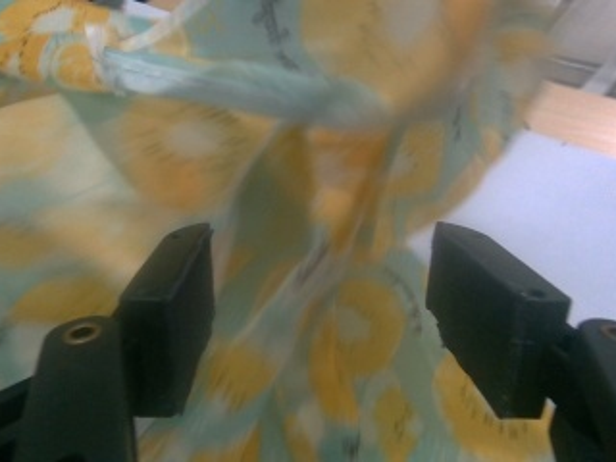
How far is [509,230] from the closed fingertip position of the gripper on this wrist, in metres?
0.20

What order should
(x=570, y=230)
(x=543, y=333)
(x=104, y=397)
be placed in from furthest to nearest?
(x=570, y=230) → (x=543, y=333) → (x=104, y=397)

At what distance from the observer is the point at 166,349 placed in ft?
0.21

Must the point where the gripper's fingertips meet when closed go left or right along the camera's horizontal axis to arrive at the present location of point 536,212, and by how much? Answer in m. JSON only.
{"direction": "right", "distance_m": 0.144}

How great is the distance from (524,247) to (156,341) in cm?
25.3

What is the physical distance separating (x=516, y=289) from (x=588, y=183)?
0.26 meters

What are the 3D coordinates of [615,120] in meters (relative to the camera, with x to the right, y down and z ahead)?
(0.233, -0.084, 0.330)

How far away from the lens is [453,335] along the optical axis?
0.307 feet

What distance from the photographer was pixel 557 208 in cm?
27.8

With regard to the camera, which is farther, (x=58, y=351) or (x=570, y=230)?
(x=570, y=230)

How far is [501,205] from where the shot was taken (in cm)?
28.2

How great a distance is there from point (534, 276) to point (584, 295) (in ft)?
0.66

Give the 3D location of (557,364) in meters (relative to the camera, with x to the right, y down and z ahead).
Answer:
(0.041, 0.022, 0.072)

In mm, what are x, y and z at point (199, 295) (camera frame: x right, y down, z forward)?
(-22, 13, 82)

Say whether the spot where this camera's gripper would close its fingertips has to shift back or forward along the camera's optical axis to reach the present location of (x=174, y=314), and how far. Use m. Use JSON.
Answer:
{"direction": "back", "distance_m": 0.048}

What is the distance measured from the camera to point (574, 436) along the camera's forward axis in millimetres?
66

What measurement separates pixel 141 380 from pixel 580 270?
0.861 feet

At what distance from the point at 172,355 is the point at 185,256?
0.02 metres

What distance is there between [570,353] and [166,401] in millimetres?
67

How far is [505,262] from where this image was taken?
8.4 cm

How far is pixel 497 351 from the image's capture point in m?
0.08

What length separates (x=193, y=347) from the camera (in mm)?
77

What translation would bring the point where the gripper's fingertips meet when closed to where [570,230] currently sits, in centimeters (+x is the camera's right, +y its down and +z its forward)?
(16.0, -0.7, 15.5)

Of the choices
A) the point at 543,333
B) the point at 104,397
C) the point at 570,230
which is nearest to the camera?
the point at 104,397

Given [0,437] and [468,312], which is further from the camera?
[468,312]

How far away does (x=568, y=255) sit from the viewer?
258mm

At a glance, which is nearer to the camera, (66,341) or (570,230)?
(66,341)
